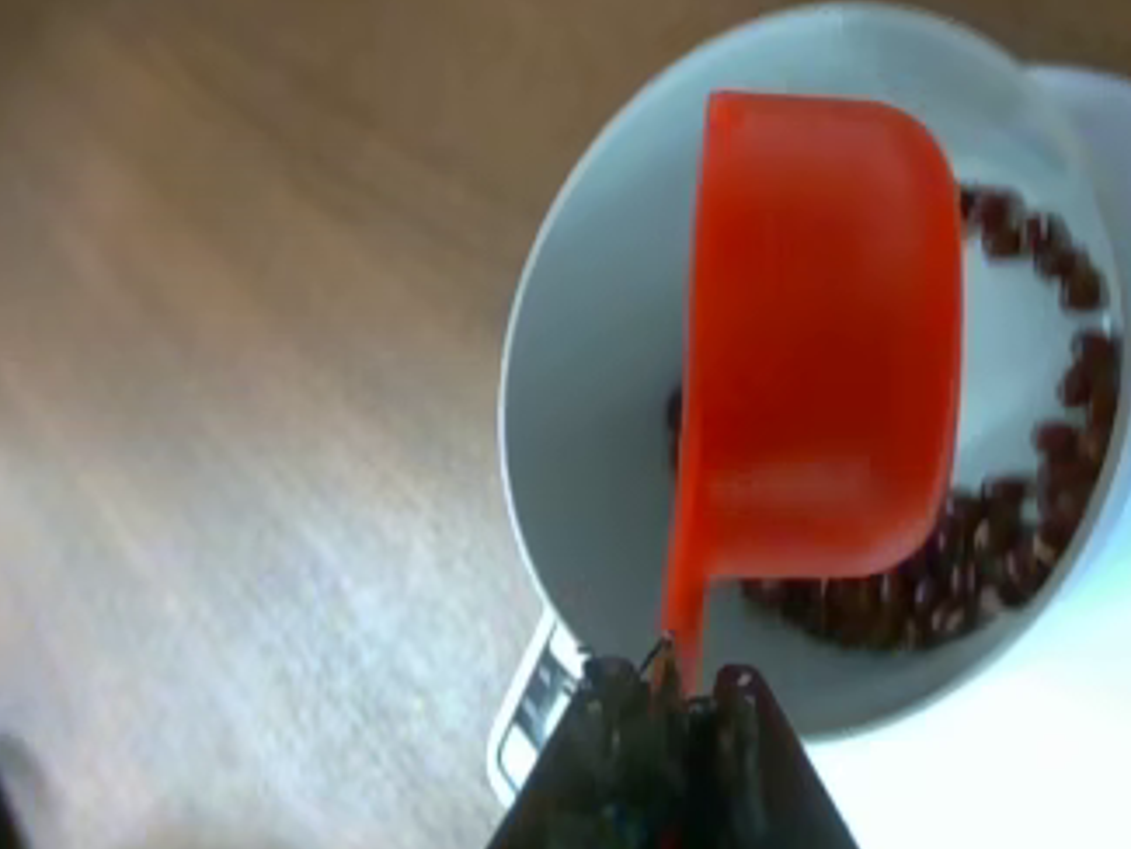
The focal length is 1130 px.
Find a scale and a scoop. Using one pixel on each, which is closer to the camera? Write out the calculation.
Scale: pixel (1070, 802), depth ≈ 18.9 cm
Scoop: pixel (823, 280), depth ≈ 12.5 cm
Depths: 12.5 < 18.9
Closer to the camera: scoop
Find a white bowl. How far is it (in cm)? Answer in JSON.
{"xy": [600, 314], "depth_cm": 23.0}
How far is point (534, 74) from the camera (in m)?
0.37
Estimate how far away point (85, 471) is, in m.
0.51
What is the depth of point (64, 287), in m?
0.56
